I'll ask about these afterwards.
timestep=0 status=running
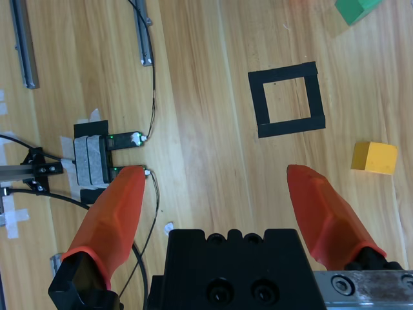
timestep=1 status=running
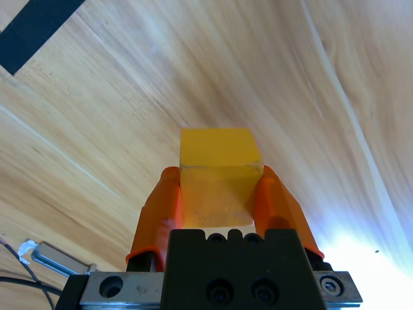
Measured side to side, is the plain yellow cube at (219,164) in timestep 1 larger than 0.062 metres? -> Nope
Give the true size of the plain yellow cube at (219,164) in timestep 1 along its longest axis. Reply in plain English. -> The longest visible dimension of the plain yellow cube at (219,164) in timestep 1 is 0.056 metres.
